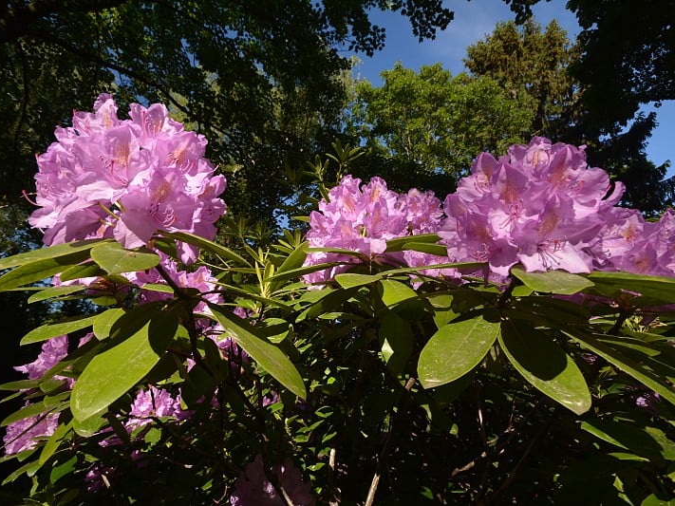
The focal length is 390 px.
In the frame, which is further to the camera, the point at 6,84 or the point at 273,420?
the point at 6,84

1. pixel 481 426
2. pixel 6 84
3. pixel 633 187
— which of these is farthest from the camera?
pixel 633 187

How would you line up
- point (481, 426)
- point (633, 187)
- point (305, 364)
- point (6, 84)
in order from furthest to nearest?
point (633, 187)
point (6, 84)
point (305, 364)
point (481, 426)

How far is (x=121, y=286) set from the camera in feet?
3.41

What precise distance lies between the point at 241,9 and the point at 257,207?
4.00 metres

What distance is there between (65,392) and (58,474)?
50cm

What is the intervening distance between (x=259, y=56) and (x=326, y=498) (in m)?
8.33

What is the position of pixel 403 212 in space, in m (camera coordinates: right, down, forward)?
(0.23, -0.14, 1.34)

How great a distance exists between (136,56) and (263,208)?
4.58 meters

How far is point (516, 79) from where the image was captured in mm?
18075

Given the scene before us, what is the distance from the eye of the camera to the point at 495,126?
646 inches

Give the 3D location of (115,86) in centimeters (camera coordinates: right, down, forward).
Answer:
(-538, -402, 931)

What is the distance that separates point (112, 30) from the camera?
24.8ft

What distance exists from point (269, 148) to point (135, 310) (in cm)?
705

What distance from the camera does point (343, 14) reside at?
724 centimetres

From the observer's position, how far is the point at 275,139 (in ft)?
25.0

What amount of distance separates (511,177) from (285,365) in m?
0.58

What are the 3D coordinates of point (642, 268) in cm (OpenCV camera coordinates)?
(75, 4, 99)

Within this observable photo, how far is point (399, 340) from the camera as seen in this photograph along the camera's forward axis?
838mm

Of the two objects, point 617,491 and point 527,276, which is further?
point 617,491

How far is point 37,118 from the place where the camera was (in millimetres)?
7178

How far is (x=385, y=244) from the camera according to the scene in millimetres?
1121
